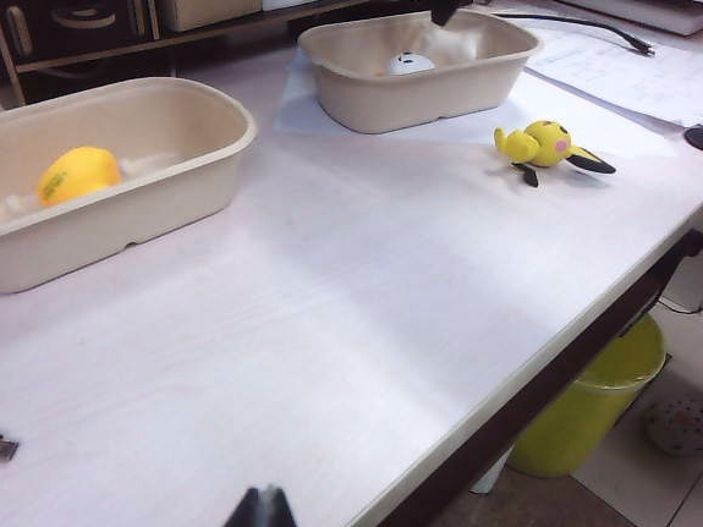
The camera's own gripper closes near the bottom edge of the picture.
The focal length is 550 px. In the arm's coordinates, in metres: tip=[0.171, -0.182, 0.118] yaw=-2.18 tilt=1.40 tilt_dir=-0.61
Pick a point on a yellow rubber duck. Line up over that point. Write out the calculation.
Yellow rubber duck: pixel (84, 170)
Where the gripper would land: below the image
Offset right in the image ≈ -0.121 m
Offset up in the image ≈ 0.220 m
Image right, in the arm's axes = (cos(yaw), sin(yaw)) = (cos(-2.18), sin(-2.18)) = (-0.572, -0.820)
Image up, in the arm's axes = (-sin(yaw), cos(yaw)) = (0.820, -0.572)
Move = offset right × image right + offset up × image up = -0.121 × (-0.572, -0.820) + 0.220 × (0.820, -0.572) = (0.250, -0.027) m
New position = tip + move = (0.171, -0.182) + (0.250, -0.027) = (0.421, -0.209) m
Length of the move = √(0.250² + (-0.027)²) = 0.251 m
Lined up before the move (within 0.02 m)? 0.251 ≥ 0.02, so no
